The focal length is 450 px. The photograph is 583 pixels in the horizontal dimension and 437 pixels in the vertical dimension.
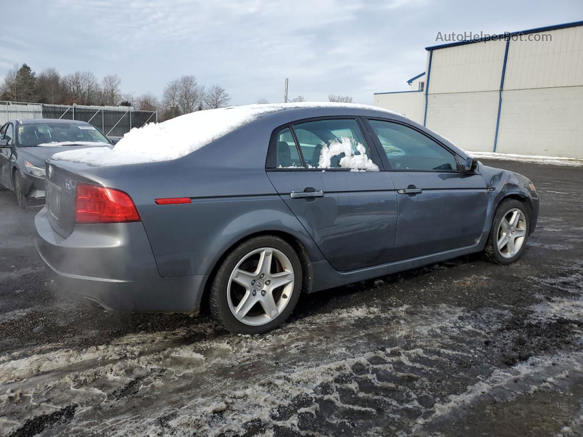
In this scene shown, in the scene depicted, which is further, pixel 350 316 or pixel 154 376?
pixel 350 316

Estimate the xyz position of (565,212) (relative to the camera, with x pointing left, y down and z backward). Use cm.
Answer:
(-480, -10, -795)

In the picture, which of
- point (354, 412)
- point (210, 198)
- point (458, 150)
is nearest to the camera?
point (354, 412)

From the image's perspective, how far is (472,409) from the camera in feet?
7.47

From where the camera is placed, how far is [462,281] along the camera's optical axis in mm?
4281

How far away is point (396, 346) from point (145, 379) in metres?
1.55

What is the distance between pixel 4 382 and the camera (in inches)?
97.6

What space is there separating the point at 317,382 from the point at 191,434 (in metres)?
0.75

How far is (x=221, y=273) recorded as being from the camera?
9.36ft

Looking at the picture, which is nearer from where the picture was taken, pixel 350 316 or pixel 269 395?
pixel 269 395

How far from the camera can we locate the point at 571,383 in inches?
99.6

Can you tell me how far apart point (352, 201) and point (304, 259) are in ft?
1.83

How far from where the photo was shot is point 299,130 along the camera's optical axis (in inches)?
130

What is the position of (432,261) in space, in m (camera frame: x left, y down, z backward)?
(-1.25, 0.39, -4.02)

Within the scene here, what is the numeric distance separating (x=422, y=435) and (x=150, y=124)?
294cm

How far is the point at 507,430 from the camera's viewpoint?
2.12 metres

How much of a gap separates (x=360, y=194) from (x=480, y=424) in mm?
1735

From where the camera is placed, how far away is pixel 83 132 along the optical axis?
8672 mm

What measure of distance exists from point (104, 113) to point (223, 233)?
3036 cm

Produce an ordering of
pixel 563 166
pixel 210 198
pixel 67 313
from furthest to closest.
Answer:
pixel 563 166
pixel 67 313
pixel 210 198

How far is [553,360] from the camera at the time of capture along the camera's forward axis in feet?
9.09

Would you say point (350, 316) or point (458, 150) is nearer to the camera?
point (350, 316)

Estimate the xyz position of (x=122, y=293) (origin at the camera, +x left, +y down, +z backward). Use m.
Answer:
(0.99, 0.44, -2.66)
